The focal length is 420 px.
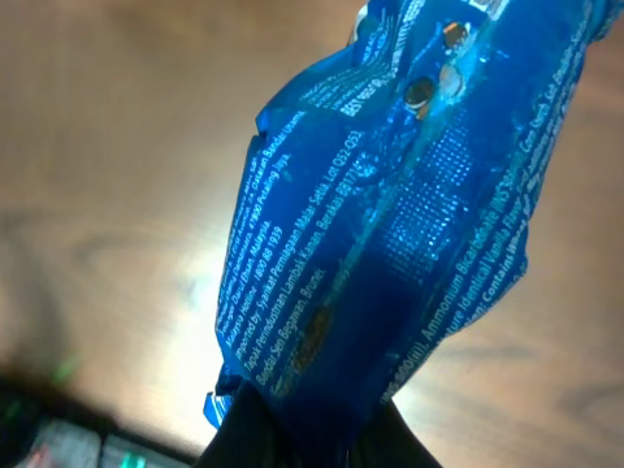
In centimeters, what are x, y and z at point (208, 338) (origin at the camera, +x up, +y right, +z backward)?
(-9.6, -9.5, -38.4)

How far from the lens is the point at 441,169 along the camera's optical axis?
6.2 centimetres

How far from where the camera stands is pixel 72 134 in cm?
37.1

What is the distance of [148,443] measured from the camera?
0.417 metres

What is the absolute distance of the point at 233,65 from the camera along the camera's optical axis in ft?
1.100

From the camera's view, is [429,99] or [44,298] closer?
[429,99]

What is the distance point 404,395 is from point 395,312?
0.332 metres

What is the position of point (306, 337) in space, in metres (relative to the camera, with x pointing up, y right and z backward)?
(-0.016, -0.001, -0.066)

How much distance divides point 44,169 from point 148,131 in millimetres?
114

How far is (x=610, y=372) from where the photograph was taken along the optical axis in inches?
12.92

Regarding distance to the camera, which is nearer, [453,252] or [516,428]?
[453,252]

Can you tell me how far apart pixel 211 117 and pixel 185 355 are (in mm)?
218

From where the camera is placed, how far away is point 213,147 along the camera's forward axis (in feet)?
1.149

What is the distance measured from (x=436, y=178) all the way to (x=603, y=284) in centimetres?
32.8

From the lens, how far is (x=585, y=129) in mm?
301

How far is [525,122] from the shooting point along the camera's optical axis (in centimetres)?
6.3

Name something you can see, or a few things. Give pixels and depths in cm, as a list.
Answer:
- blue packet [381,247]: 6.2 cm

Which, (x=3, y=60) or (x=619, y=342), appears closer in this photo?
(x=619, y=342)
